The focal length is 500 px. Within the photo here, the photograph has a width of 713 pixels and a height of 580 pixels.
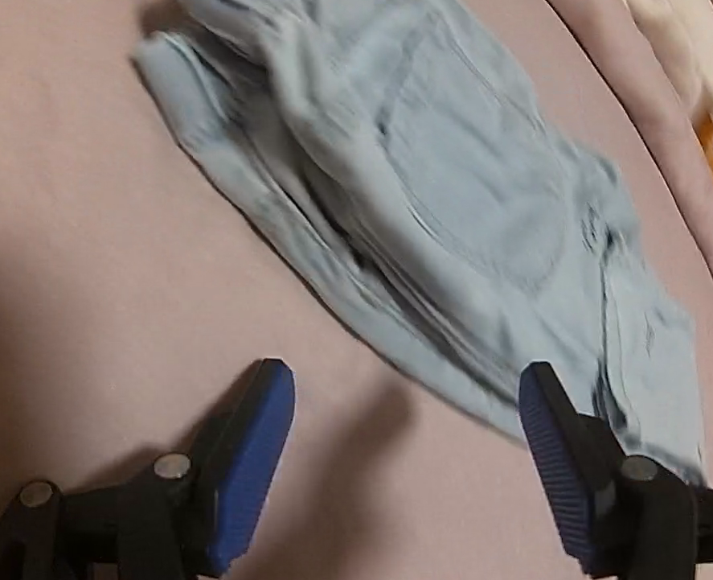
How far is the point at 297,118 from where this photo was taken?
0.121m

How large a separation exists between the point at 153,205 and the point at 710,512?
0.135 meters

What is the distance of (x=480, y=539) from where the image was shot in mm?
154

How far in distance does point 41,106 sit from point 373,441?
4.95 inches

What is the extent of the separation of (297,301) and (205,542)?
78 mm

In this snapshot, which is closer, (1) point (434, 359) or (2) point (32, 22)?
(2) point (32, 22)

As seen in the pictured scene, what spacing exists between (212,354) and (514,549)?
13.3 centimetres

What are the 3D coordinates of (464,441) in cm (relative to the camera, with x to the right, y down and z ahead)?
(3.6, 5.3, 16.5)

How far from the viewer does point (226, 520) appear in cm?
7.3

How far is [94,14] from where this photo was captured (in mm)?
109

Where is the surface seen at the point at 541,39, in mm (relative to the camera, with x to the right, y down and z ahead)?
(171, -236, 404)

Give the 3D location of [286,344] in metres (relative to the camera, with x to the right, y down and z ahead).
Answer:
(-0.019, 0.015, 0.131)

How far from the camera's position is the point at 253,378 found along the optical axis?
111mm

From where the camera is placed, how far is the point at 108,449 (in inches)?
3.57

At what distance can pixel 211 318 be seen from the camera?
0.118m

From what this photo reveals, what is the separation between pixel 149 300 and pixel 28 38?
7.5cm

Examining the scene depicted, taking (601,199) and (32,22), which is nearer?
(32,22)

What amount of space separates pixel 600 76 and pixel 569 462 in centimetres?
63.9

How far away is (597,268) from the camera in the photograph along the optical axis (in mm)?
260

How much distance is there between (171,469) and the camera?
80 mm

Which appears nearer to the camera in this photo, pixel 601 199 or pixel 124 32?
pixel 124 32

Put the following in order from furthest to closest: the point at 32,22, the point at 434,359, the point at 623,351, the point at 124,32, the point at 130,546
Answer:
1. the point at 623,351
2. the point at 434,359
3. the point at 124,32
4. the point at 32,22
5. the point at 130,546

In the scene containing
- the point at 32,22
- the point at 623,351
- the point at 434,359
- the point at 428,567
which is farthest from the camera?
the point at 623,351
